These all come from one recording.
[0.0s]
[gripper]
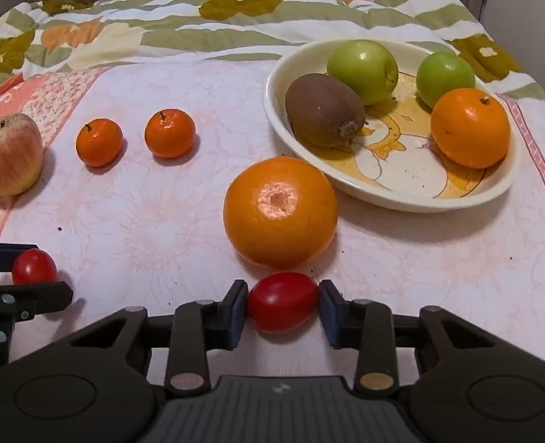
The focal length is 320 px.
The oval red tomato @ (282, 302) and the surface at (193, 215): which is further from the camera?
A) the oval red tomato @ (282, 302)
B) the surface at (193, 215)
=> B) the surface at (193, 215)
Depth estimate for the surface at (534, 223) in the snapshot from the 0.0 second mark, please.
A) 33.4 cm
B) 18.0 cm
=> B) 18.0 cm
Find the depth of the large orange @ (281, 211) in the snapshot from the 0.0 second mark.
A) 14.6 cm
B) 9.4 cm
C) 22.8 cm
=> A) 14.6 cm
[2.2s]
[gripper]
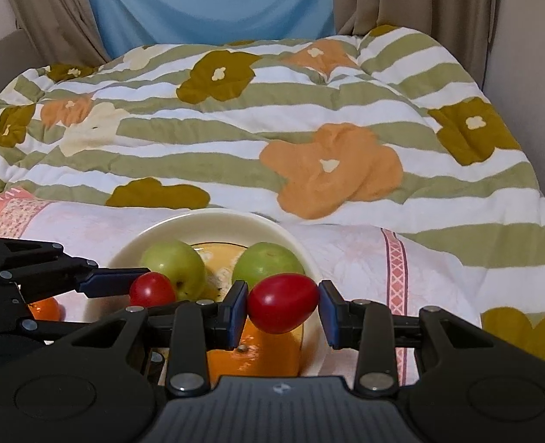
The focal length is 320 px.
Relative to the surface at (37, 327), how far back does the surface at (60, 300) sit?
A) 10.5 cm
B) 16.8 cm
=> B) 16.8 cm
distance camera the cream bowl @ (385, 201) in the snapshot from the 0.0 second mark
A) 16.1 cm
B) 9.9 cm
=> A) 16.1 cm
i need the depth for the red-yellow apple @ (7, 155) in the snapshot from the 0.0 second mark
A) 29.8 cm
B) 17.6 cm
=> B) 17.6 cm
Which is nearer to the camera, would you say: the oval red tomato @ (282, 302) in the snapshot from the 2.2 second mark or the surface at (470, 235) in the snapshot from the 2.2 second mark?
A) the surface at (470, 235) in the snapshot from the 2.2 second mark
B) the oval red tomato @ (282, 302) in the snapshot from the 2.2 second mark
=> B) the oval red tomato @ (282, 302) in the snapshot from the 2.2 second mark
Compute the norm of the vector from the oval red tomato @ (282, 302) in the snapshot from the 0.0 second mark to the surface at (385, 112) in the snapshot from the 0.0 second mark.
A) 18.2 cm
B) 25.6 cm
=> A) 18.2 cm
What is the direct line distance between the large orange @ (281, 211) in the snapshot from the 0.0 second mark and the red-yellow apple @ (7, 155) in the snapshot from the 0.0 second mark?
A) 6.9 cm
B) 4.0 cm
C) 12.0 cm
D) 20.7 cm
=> D) 20.7 cm
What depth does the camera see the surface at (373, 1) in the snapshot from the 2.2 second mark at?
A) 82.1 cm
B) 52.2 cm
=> A) 82.1 cm
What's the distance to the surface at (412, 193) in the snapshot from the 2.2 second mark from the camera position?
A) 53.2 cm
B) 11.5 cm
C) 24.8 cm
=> A) 53.2 cm
